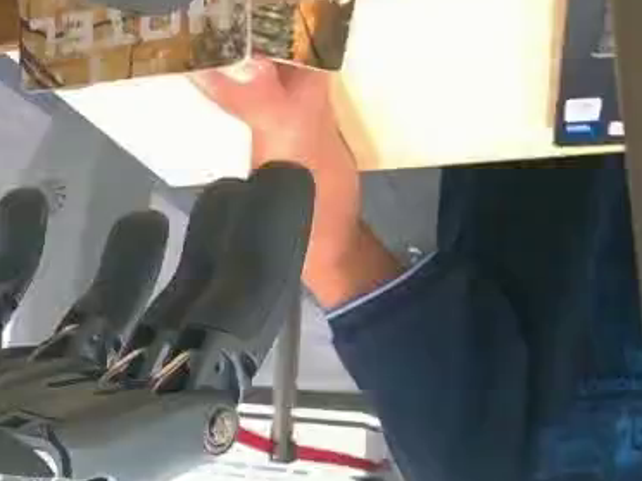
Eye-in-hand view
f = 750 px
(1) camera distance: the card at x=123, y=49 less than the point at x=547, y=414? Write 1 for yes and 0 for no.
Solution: 1
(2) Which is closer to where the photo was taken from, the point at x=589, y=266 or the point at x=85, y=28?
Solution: the point at x=85, y=28
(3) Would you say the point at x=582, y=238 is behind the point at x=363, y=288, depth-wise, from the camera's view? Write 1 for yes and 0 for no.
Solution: 1
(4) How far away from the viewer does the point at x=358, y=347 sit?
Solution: 50.5 cm
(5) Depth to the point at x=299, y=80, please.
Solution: 35.2 cm
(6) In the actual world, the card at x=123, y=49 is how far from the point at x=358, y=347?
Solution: 38.7 cm
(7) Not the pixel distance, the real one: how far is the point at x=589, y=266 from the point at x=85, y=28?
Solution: 49.4 cm
